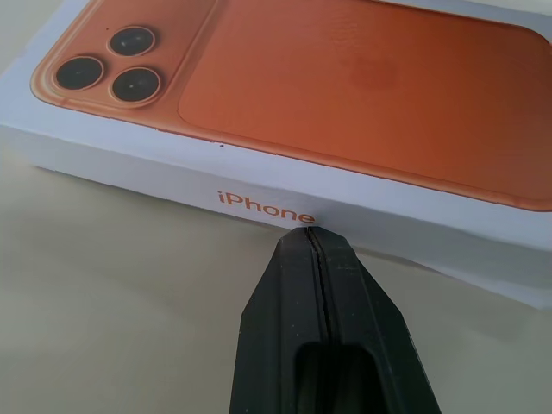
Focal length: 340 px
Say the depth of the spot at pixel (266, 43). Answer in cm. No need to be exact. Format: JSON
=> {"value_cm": 10}
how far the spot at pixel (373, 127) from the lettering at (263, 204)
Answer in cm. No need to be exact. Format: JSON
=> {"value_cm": 4}
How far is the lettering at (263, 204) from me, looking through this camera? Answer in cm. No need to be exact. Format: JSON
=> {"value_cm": 9}
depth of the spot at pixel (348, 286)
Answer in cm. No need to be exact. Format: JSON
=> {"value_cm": 6}
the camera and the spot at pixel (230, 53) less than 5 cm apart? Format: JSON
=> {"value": false}
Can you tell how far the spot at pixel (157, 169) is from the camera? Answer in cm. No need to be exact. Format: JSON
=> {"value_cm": 9}
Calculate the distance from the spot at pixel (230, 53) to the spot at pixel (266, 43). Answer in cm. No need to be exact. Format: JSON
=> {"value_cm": 1}
